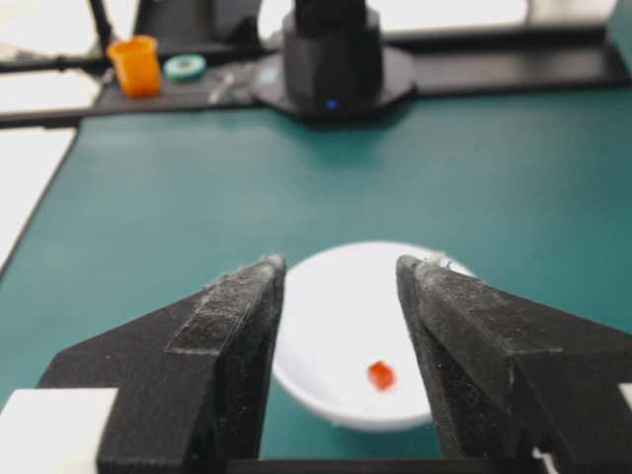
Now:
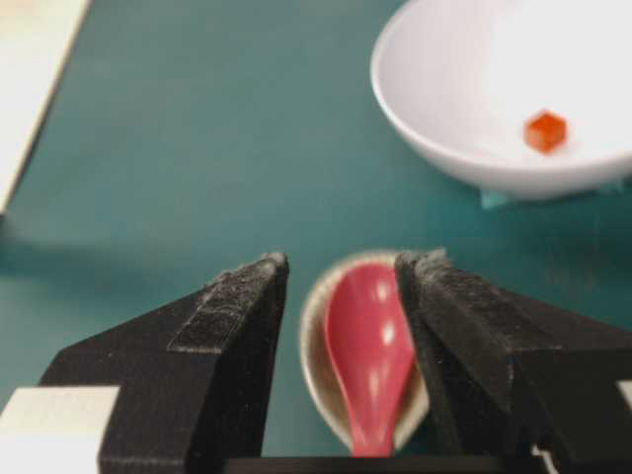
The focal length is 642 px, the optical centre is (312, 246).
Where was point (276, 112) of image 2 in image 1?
hidden
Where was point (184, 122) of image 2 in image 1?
[112, 312]
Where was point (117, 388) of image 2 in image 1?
on the gripper
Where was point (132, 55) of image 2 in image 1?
[78, 242]
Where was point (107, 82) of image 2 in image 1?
[53, 262]
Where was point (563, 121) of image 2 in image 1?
[389, 370]
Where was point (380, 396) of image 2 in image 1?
out of view
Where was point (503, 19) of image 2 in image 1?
[361, 283]
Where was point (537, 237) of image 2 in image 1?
[362, 454]
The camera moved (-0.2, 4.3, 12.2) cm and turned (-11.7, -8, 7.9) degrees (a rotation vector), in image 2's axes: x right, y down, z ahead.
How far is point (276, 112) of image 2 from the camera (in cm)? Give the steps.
Match in image 1: hidden, so can't triangulate
Estimated depth ≈ 40.9 cm
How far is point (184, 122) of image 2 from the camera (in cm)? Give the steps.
Match in image 1: (112, 312)
Lens distortion: small
Corrected for the turn = (112, 312) rotated by (11.7, 8, -7.9) degrees = (209, 201)
Shift in y = 201 − 122 = 79 px
Pixels from centre = 201 − 246 = -45 px
Depth = (focal length × move down − pixels from centre × move ahead) ÷ shift = (642 × 4.3 − (-45) × 12.2) ÷ 79 = (2760.6 − (-549)) ÷ 79 = 3309.6 ÷ 79 = 41.9 cm
